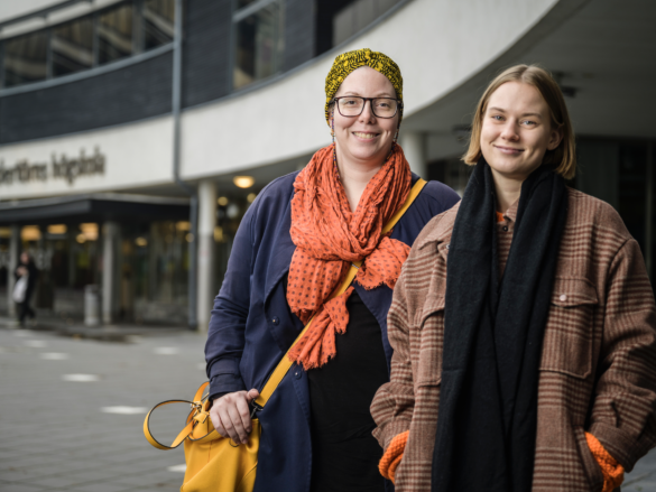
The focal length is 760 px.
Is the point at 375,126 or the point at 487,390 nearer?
the point at 487,390

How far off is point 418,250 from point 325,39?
13348 mm

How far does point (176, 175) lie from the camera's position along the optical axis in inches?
722

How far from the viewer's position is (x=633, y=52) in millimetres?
8013

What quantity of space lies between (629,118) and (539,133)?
1110 centimetres

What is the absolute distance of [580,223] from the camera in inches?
70.2

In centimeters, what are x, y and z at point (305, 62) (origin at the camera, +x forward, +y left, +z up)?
(1506, 44, 363)

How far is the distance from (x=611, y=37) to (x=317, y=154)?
19.1 feet

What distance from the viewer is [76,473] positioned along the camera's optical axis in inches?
223

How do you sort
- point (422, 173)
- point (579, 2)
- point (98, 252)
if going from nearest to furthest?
point (579, 2) < point (422, 173) < point (98, 252)

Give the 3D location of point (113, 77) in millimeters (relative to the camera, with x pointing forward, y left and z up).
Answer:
(21368, 5956, 4680)

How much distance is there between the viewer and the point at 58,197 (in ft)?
72.1

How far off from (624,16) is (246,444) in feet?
19.2

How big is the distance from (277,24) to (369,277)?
15070 mm

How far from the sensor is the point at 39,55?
24.0m

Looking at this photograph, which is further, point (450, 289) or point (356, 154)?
point (356, 154)

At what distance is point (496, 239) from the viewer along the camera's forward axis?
1841 mm

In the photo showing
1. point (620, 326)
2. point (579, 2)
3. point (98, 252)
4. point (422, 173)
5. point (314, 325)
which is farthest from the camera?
point (98, 252)

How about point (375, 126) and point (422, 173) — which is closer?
point (375, 126)

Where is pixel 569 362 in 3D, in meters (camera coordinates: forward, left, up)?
(1.68, -0.53, -0.26)

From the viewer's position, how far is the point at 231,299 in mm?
2508

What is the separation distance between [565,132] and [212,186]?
17020 millimetres

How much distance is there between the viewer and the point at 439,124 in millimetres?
11096
